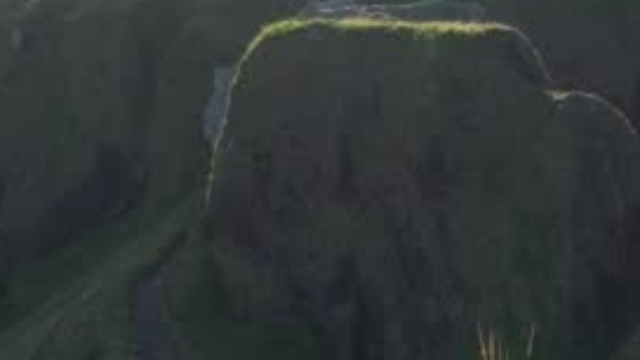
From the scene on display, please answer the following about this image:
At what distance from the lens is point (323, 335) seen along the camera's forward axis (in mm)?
58302

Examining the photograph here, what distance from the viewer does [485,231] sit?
5281 cm

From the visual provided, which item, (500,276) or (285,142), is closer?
(500,276)

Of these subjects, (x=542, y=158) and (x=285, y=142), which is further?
(x=285, y=142)

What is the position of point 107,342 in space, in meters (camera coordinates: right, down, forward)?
(-9.56, 7.36, 55.08)

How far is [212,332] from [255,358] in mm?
2622

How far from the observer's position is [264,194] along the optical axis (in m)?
61.7

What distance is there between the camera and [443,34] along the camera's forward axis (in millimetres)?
57304

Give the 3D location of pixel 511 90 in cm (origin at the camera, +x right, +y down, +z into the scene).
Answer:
(888, -416, 5447)

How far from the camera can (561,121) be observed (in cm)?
5199

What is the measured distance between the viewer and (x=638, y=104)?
7635 cm

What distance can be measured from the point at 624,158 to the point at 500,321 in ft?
29.9

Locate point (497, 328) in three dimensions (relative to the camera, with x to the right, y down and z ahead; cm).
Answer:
(763, 639, 5052)

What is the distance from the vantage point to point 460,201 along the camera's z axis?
54640 millimetres

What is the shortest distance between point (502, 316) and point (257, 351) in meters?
12.5

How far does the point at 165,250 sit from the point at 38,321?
27.1 ft

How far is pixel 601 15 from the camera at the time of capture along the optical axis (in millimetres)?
77522

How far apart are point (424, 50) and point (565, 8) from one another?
954 inches

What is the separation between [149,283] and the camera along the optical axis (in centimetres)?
6301

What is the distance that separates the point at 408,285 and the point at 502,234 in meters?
6.06
